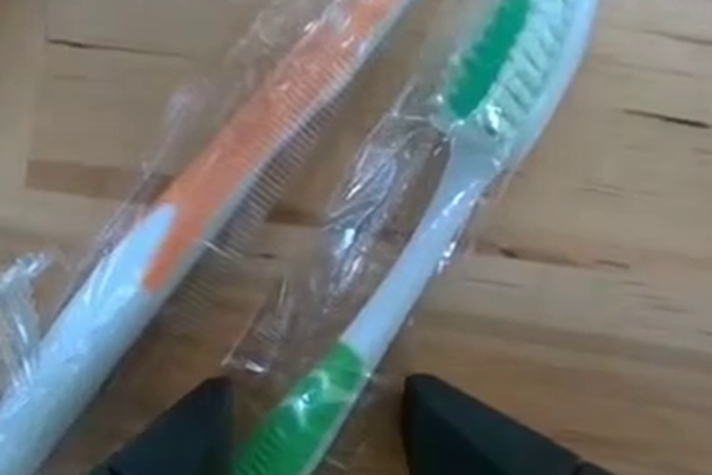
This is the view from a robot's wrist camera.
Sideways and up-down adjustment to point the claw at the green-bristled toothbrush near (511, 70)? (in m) 0.02 right / 0.05 up
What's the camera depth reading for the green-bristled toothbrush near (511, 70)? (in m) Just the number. 0.09
